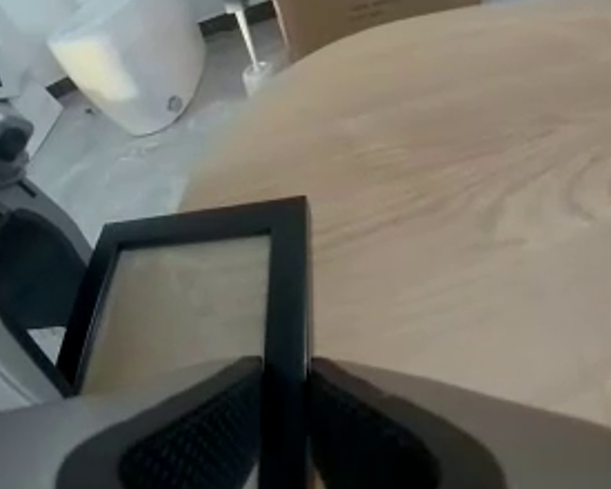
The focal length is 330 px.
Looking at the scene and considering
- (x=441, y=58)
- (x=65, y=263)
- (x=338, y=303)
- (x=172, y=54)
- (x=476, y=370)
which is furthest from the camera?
(x=172, y=54)

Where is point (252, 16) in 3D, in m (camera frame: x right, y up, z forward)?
(-0.236, 1.040, 1.308)

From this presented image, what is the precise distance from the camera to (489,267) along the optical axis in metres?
0.126

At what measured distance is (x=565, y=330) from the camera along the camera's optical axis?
10.8 centimetres

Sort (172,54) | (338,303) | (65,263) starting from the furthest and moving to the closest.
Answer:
(172,54)
(65,263)
(338,303)

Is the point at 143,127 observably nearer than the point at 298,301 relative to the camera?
No

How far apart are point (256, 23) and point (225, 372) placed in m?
1.617

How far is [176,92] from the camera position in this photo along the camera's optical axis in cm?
103.5

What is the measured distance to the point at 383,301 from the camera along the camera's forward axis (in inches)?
5.10

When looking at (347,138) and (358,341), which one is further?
(347,138)

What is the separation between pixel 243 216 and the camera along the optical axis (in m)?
0.138

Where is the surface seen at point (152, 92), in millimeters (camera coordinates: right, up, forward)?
(-504, 493, 960)

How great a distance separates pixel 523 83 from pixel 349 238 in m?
0.153

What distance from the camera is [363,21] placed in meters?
0.729

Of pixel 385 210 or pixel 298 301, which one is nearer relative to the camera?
pixel 298 301

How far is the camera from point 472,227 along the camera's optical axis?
137 mm

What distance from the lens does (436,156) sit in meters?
0.159

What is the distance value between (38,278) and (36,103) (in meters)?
1.700

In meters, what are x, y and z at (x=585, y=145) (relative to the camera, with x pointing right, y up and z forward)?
(0.147, 0.047, 0.143)

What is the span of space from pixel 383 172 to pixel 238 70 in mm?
1231

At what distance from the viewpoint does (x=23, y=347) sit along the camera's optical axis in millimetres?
98

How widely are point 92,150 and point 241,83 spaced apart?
651mm

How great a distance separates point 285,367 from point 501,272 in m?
0.090
